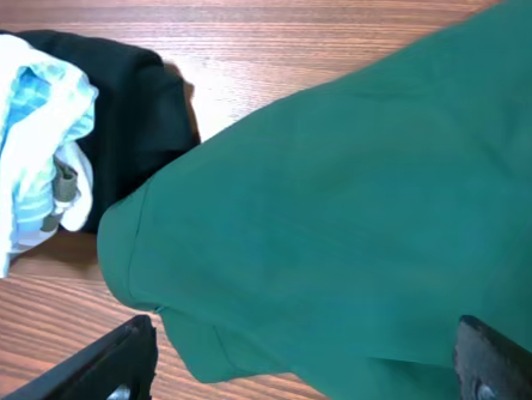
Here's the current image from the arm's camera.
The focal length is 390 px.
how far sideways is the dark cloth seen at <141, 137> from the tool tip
left by 0.134 meters
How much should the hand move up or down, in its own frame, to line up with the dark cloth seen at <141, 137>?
down by 0.022 meters
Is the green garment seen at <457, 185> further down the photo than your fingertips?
no
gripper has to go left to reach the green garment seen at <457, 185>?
no
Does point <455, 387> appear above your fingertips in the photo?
no
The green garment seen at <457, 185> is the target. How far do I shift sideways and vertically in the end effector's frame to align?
right by 0.115 meters / down by 0.050 meters
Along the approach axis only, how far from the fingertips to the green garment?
0.200 meters
